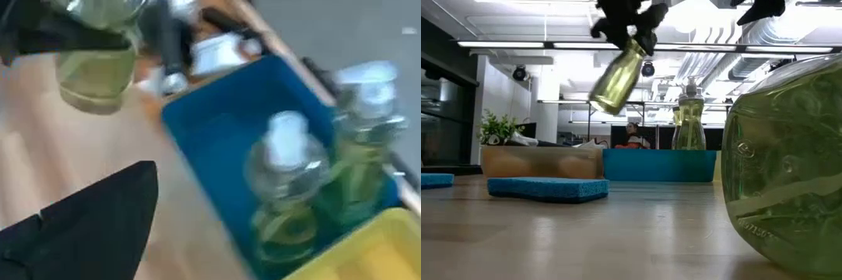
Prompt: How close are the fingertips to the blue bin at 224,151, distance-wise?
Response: 17.6 inches.

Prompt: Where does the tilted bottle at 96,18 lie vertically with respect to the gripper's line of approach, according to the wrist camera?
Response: Up: 0.7 inches.

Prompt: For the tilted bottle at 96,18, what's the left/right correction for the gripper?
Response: Left: 4.8 inches.

